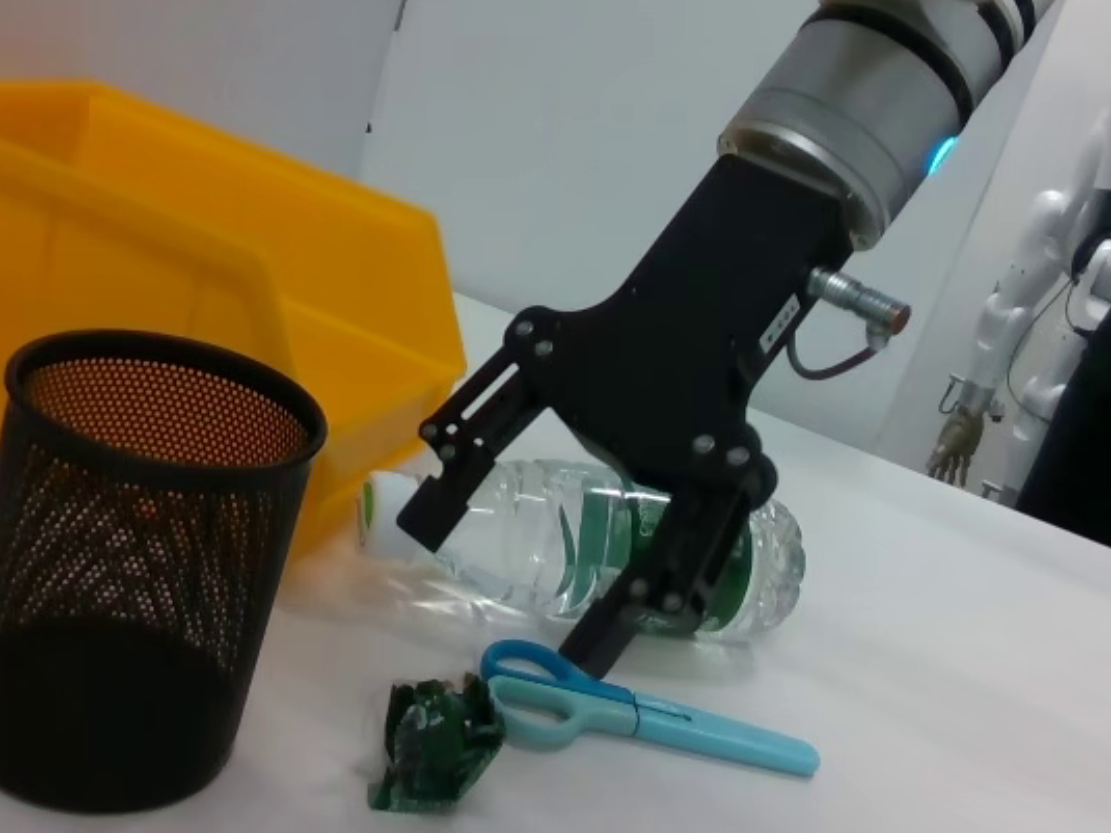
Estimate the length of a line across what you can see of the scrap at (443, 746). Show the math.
True span ~ 3.3 cm
Endpoints: (385, 733), (495, 758)
Span in pixels = sqrt((495 - 385)**2 + (758 - 733)**2) = 113 px
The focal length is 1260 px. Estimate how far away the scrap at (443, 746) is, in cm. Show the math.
Depth = focal length * true span / span in pixels = 1260 * 3.3 / 113 = 36.8 cm
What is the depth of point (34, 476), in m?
0.307
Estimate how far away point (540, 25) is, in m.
0.858
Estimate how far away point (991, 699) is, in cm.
55.3
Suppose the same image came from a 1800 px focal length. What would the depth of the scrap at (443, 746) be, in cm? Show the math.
Depth = focal length * true span / span in pixels = 1800 * 3.3 / 113 = 52.6 cm
